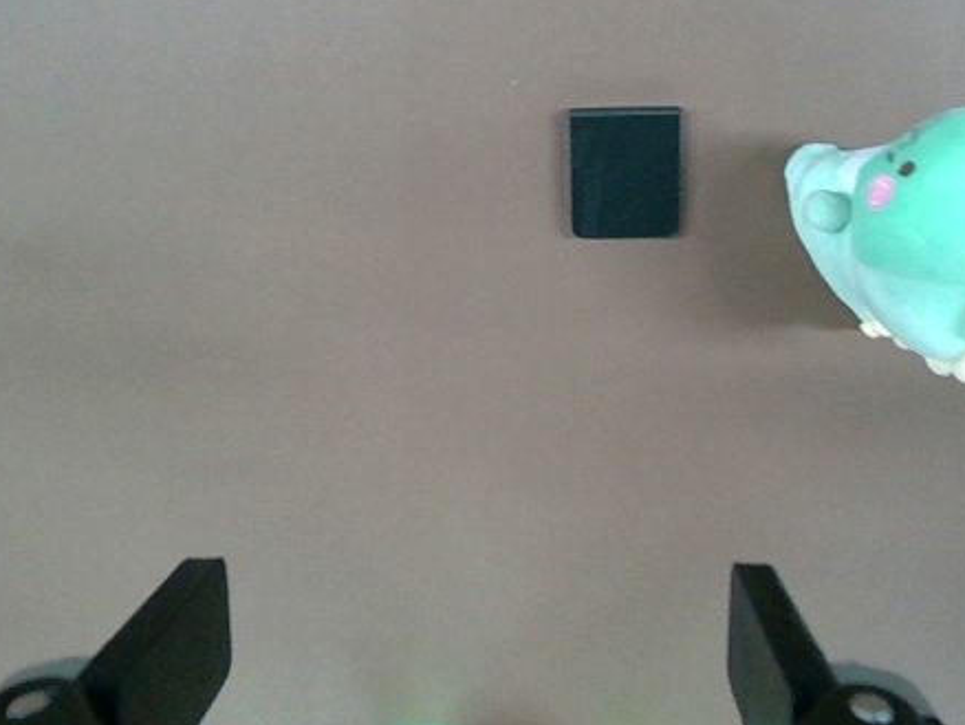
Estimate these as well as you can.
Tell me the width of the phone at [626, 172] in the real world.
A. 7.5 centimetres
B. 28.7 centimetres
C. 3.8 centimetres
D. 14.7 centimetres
A. 7.5 centimetres
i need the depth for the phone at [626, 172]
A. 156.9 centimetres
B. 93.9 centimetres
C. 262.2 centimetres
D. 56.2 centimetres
D. 56.2 centimetres
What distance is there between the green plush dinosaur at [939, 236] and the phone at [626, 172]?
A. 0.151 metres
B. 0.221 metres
B. 0.221 metres
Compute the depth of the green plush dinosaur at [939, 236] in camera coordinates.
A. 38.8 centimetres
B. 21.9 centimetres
A. 38.8 centimetres
